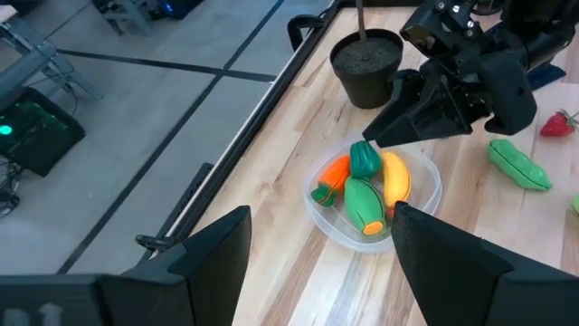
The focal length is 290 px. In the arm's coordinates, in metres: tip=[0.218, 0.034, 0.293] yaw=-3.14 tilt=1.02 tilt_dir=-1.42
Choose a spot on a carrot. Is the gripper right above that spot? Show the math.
Carrot: at (335, 176)
Spot straight below the gripper: below the picture
Error right in the picture ≈ -0.010 m
Error up in the picture ≈ 0.204 m
Picture right, in the arm's axes = (cos(yaw), sin(yaw)) = (cos(-3.14), sin(-3.14)) = (-1.000, -0.002)
Picture up, in the arm's axes = (-sin(yaw), cos(yaw)) = (0.002, -1.000)
Move = error right * picture right + error up * picture up = -0.010 * (-1.000, -0.002) + 0.204 * (0.002, -1.000) = (0.010, -0.204) m
Goal = tip + move = (0.218, 0.034) + (0.010, -0.204) = (0.228, -0.170) m
Length of the move = sqrt(0.010^2 + (-0.204)^2) = 0.204 m
Lined up (within 0.02 m)? 0.204 >= 0.02, so no
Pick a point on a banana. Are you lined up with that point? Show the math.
Banana: at (396, 173)
Spot straight below the gripper: below the picture
Error right in the picture ≈ 0.077 m
Error up in the picture ≈ 0.194 m
Picture right, in the arm's axes = (cos(yaw), sin(yaw)) = (cos(-3.14), sin(-3.14)) = (-1.000, -0.002)
Picture up, in the arm's axes = (-sin(yaw), cos(yaw)) = (0.002, -1.000)
Move = error right * picture right + error up * picture up = 0.077 * (-1.000, -0.002) + 0.194 * (0.002, -1.000) = (-0.077, -0.194) m
Goal = tip + move = (0.218, 0.034) + (-0.077, -0.194) = (0.141, -0.160) m
Length of the move = sqrt((-0.077)^2 + (-0.194)^2) = 0.209 m
Lined up (within 0.02 m)? 0.209 >= 0.02, so no
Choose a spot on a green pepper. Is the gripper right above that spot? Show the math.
Green pepper: at (513, 162)
Spot straight below the gripper: below the picture
Error right in the picture ≈ 0.228 m
Error up in the picture ≈ 0.189 m
Picture right, in the arm's axes = (cos(yaw), sin(yaw)) = (cos(-3.14), sin(-3.14)) = (-1.000, -0.002)
Picture up, in the arm's axes = (-sin(yaw), cos(yaw)) = (0.002, -1.000)
Move = error right * picture right + error up * picture up = 0.228 * (-1.000, -0.002) + 0.189 * (0.002, -1.000) = (-0.228, -0.189) m
Goal = tip + move = (0.218, 0.034) + (-0.228, -0.189) = (-0.010, -0.155) m
Length of the move = sqrt((-0.228)^2 + (-0.189)^2) = 0.296 m
Lined up (within 0.02 m)? 0.296 >= 0.02, so no
